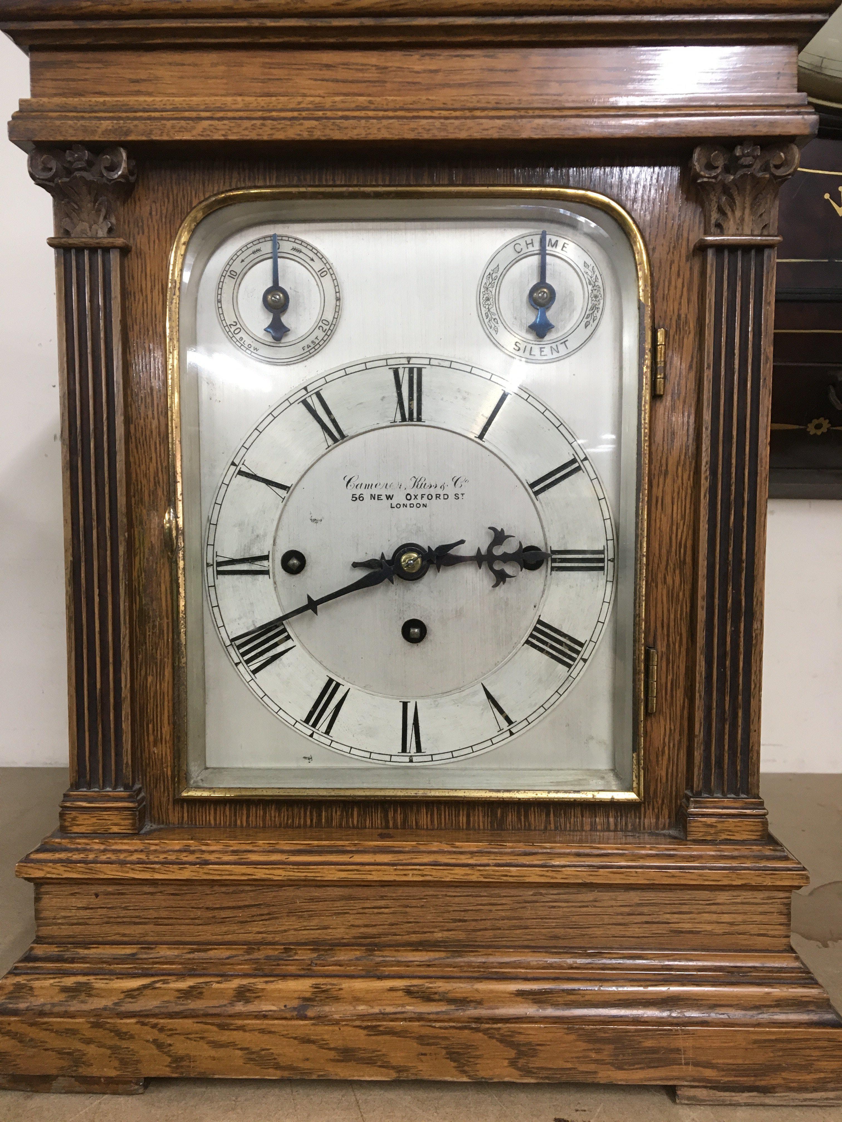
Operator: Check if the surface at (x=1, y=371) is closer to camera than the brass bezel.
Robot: no
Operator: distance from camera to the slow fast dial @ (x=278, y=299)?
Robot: It's roughly 494 mm from the lens.
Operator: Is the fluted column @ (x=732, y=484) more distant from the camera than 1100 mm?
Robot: no
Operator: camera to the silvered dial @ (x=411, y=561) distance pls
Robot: Maybe 493 mm.
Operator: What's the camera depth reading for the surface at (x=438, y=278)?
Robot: Its depth is about 493 mm.
